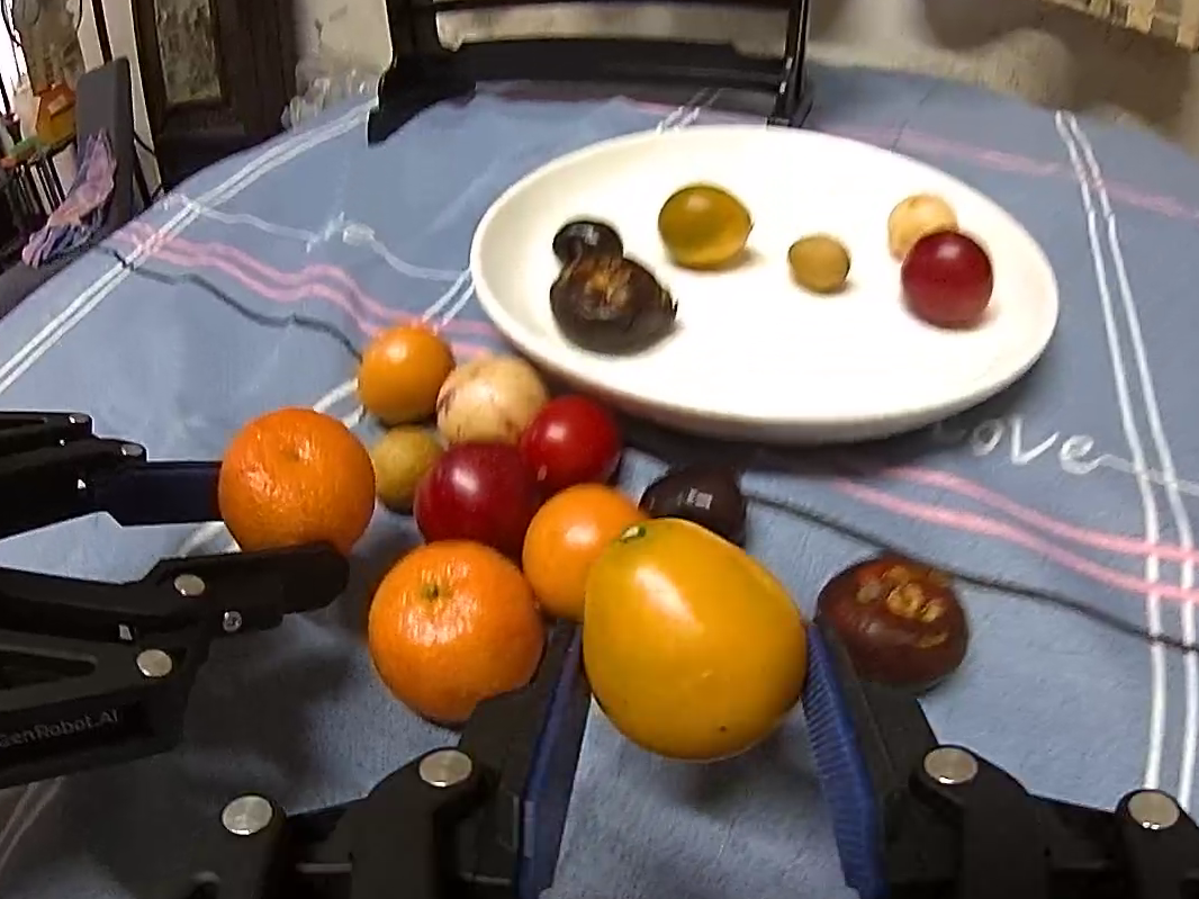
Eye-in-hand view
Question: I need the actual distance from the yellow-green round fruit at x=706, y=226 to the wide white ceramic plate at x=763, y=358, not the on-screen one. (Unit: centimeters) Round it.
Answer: 7 centimeters

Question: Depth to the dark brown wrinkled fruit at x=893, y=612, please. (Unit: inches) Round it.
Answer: 7 inches

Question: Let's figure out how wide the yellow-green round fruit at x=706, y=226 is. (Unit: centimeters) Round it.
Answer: 4 centimeters

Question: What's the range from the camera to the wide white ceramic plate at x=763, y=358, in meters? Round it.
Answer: 0.27 meters

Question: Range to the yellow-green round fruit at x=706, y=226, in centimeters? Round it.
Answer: 29 centimeters

